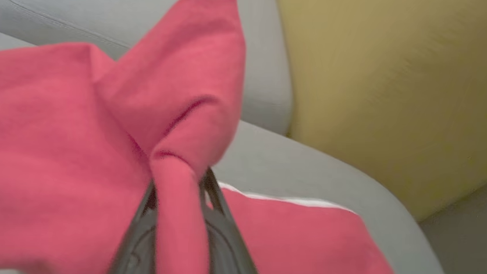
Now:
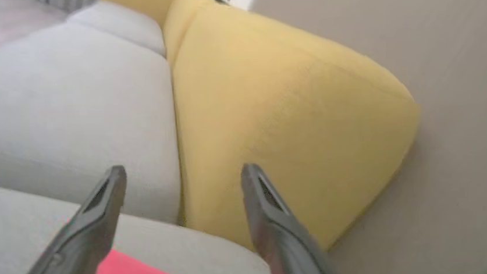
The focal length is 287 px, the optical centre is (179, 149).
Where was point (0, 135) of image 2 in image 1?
[113, 23]
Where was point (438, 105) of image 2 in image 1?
out of view
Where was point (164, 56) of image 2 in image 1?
out of view
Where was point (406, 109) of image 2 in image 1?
out of view
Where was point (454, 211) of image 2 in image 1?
out of view
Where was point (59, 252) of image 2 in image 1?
on the gripper
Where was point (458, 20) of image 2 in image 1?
out of view
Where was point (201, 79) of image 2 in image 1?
out of view
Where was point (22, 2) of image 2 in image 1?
out of view
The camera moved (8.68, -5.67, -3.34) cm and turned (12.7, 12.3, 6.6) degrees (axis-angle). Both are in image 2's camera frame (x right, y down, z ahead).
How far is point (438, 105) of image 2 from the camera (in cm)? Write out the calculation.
Same point in image 1: out of view, so can't triangulate
Depth ≈ 49.8 cm
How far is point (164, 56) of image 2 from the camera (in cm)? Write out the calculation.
Same point in image 1: out of view, so can't triangulate
Depth ≈ 163.1 cm
